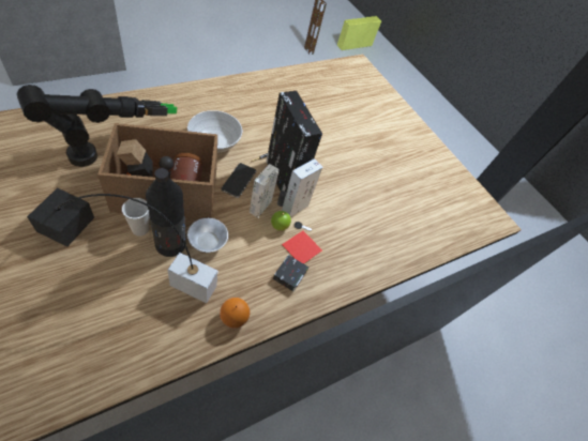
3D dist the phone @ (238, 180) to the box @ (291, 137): 27 centimetres
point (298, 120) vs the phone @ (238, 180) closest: point (298, 120)
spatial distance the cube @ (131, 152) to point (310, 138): 49 centimetres
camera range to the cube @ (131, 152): 107 centimetres
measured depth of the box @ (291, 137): 114 centimetres
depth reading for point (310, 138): 108 centimetres
